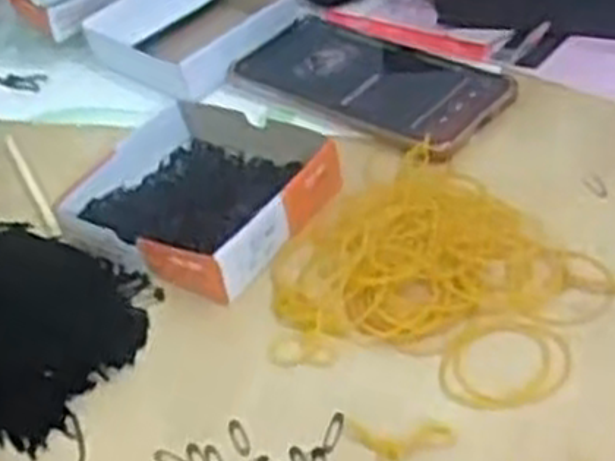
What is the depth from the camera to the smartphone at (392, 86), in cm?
64.6
